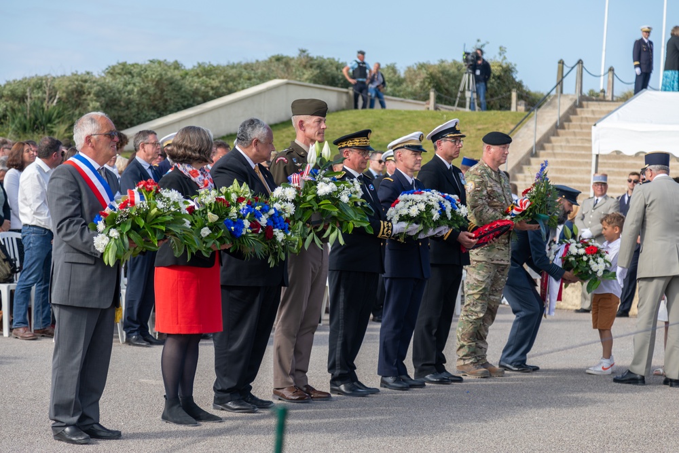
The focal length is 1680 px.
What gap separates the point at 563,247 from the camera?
61.3ft

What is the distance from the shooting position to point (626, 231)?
55.7 feet

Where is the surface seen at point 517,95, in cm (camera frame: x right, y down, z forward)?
(811, -596, 7650)

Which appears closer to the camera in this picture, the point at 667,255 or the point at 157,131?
the point at 667,255

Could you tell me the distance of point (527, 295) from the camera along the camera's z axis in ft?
59.4

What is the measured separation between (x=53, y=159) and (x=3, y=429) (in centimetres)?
768

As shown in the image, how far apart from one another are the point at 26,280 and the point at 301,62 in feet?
181

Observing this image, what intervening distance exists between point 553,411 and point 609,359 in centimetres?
414

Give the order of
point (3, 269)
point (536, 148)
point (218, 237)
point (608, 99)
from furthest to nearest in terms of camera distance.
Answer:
point (608, 99)
point (536, 148)
point (3, 269)
point (218, 237)

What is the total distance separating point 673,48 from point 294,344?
3353 centimetres

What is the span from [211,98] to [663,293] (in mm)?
41769

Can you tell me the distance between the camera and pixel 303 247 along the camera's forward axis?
553 inches

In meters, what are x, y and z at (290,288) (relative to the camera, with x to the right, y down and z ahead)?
(-0.40, 0.52, 14.02)

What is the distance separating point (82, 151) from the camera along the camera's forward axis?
37.6 feet

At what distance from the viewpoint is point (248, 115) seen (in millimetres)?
53031

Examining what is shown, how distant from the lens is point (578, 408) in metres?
14.1

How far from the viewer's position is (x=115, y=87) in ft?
162

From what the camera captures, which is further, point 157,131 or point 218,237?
point 157,131

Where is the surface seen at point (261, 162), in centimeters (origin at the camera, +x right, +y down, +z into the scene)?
(-65, -53, 1391)

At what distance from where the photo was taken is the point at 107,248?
1052 cm

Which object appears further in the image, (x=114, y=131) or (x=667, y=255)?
(x=667, y=255)

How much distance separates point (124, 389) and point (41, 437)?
3230 mm

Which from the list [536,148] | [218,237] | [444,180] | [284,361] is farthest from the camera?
[536,148]
